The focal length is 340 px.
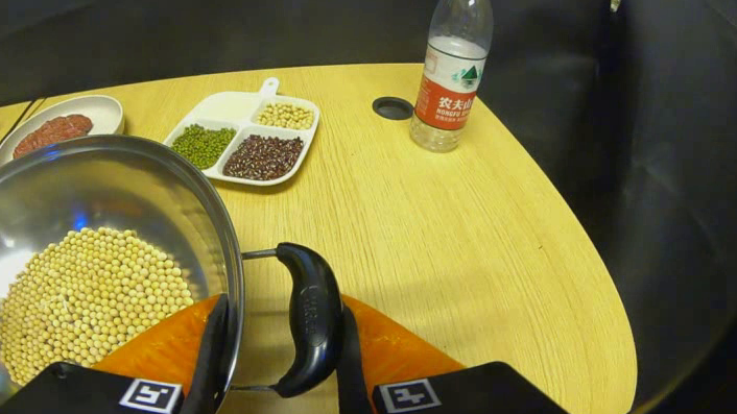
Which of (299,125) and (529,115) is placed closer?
(299,125)

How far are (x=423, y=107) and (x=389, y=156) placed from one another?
0.233ft

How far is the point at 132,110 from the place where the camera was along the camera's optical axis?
37.6cm

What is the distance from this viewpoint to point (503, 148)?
398 mm

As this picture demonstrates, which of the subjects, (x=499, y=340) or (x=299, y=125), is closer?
(x=499, y=340)

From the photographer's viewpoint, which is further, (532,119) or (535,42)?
(532,119)

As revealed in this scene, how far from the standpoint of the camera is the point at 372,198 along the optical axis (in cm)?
31.7

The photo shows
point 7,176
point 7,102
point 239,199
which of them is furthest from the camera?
point 7,102

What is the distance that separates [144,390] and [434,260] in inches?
9.49

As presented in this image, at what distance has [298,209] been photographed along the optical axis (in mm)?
299

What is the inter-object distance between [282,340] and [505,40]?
653mm

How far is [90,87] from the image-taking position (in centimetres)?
41.8

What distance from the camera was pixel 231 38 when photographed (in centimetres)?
44.2

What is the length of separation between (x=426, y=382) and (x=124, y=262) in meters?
0.206

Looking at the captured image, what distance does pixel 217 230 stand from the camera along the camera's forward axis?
14.5 cm

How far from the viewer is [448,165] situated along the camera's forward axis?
1.190 ft

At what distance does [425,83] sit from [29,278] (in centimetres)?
41.8

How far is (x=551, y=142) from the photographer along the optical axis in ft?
2.312

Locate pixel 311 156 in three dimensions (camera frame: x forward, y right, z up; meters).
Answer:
(0.351, -0.060, 0.061)

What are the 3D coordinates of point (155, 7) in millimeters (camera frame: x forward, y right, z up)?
(357, -318, 353)

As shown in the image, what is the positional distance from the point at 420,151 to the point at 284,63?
312 millimetres

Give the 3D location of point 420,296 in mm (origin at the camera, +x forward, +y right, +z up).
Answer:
(250, 42, -78)

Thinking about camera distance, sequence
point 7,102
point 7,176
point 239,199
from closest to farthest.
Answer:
1. point 7,176
2. point 239,199
3. point 7,102
